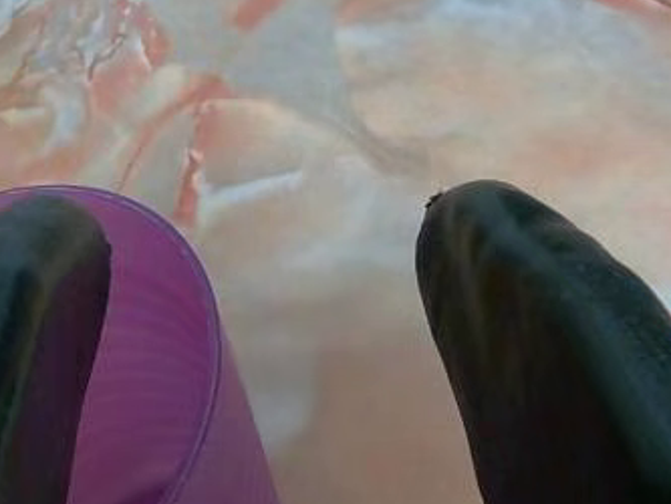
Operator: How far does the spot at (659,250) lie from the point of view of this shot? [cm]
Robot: About 19.0 centimetres
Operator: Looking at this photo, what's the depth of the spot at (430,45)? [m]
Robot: About 0.251 metres
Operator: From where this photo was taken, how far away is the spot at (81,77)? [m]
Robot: About 0.284 metres
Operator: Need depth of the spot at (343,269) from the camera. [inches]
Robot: About 8.0 inches
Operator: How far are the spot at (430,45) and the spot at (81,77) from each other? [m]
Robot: About 0.121 metres
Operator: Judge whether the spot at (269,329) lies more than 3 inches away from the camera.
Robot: Yes
